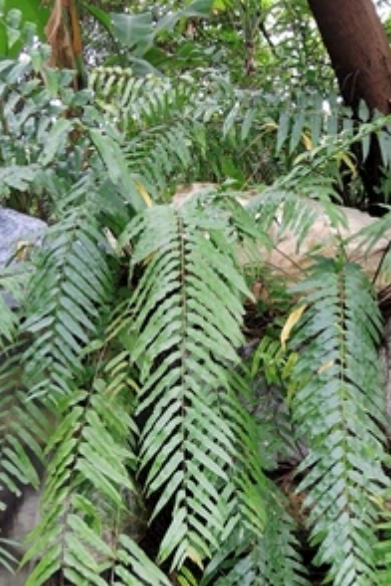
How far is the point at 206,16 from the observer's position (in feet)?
11.6

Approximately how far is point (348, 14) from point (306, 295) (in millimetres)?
1005

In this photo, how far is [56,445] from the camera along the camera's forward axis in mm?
1608

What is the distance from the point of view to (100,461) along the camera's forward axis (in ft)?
4.80

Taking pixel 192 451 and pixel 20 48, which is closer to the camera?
pixel 192 451

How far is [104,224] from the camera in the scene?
1.82 m

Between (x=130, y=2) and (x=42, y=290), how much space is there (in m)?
3.47

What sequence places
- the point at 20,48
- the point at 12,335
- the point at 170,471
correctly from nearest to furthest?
the point at 170,471 < the point at 12,335 < the point at 20,48

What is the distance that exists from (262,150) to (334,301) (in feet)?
3.13

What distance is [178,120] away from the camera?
86.2 inches

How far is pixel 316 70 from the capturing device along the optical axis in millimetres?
2868

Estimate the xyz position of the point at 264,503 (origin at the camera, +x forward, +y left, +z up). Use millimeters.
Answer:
(1557, -133, -410)

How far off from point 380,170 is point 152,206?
2.61ft

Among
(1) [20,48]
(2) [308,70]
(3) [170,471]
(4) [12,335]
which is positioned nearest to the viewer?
(3) [170,471]

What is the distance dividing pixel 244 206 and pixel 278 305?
0.74 feet

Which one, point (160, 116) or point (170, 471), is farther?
point (160, 116)

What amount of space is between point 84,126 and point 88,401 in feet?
1.95

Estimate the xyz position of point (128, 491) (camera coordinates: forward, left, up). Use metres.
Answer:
(1.70, 0.14, -0.42)

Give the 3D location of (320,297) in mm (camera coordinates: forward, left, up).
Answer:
(1623, -247, -11)

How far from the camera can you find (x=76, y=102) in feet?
6.35

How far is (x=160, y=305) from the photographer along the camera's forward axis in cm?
152

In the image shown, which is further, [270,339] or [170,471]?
[270,339]

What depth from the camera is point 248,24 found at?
10.3 ft
